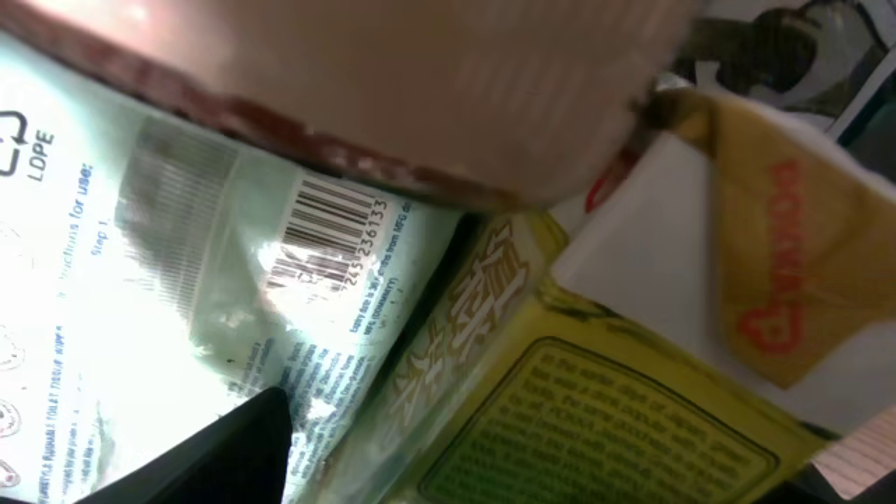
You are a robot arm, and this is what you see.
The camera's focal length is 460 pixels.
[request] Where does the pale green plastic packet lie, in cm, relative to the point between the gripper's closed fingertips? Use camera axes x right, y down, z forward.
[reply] -3.8, -3.1, -2.1
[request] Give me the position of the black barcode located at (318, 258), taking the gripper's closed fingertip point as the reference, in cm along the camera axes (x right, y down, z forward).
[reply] -2.1, -3.3, -2.2
